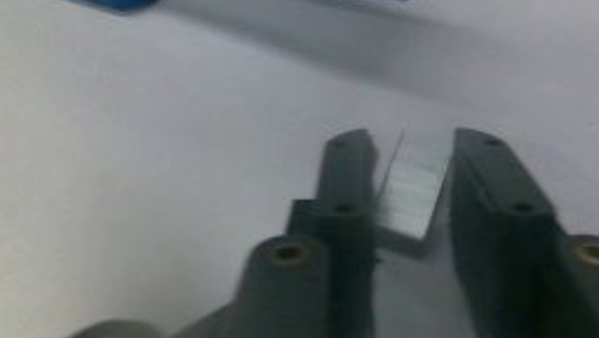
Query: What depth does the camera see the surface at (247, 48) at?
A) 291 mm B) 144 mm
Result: B
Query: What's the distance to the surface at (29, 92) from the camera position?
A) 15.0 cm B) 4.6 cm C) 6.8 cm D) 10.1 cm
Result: A
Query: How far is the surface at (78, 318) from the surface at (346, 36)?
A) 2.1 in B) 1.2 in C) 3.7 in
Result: C
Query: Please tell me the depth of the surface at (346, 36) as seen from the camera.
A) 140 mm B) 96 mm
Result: A
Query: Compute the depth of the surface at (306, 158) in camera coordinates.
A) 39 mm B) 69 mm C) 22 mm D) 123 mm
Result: D
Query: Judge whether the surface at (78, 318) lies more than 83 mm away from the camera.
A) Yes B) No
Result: A
